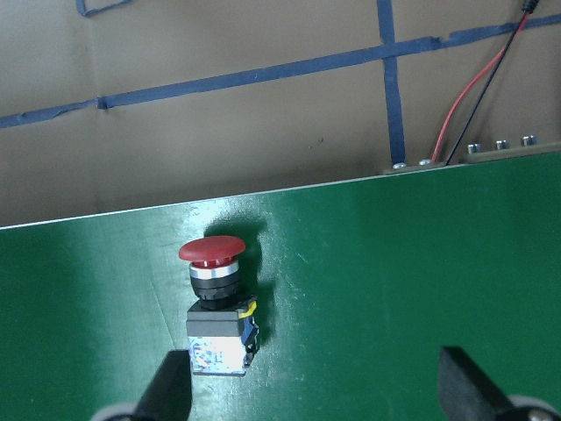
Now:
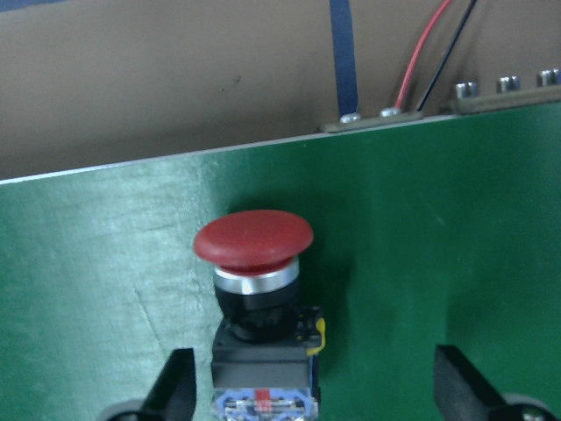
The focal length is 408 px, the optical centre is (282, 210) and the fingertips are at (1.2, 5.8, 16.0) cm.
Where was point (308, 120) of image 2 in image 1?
[370, 167]
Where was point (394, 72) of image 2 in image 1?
[431, 135]
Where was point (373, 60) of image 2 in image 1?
[416, 128]
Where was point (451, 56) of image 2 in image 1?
[472, 124]
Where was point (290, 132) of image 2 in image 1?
[355, 175]
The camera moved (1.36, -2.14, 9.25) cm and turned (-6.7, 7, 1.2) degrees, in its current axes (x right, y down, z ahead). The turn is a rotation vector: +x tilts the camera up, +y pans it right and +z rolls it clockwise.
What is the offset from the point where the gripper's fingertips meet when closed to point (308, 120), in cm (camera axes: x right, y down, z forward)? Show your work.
Match in image 1: (370, 167)
Lens distortion: small, but the parallax is too slight for a reliable depth
Depth by eye ≈ 21.4 cm
Right of the camera = (x − centre x) × depth / focal length = (308 − 282) × 21.4 / 408 = 1.4 cm
Down from the camera = (y − centre y) × depth / focal length = (120 − 210) × 21.4 / 408 = -4.7 cm
From the fingertips = (right, down, depth) − fingertips = (1.4, -4.7, 21.4) − (1.2, 5.8, 16.0) = (0.2, -10.5, 5.4) cm
If I closed now, would that point be between the fingertips? no
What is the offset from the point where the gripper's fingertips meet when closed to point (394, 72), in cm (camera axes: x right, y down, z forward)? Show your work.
Match in image 1: (431, 135)
Lens distortion: small
Corrected for the turn = (431, 135) rotated by (6.7, -7, -1.2) degrees = (378, 85)
Disparity in x = 378 − 394 = -16 px
Pixels from centre = 378 − 282 = 96 px
Depth = (focal length × move right − pixels from centre × move ahead) / disparity = (408 × 1.36 − 96 × 9.25) / (-16) = (554.88 − 888) / (-16) = -333.12 / (-16) = 20.8 cm
Right of the camera = (x − centre x) × depth / focal length = (394 − 282) × 20.8 / 408 = 5.7 cm
Down from the camera = (y − centre y) × depth / focal length = (72 − 210) × 20.8 / 408 = -7.0 cm
From the fingertips = (right, down, depth) − fingertips = (5.7, -7.0, 20.8) − (1.2, 5.8, 16.0) = (4.5, -12.8, 4.8) cm
If I closed now, would that point be between the fingertips? no
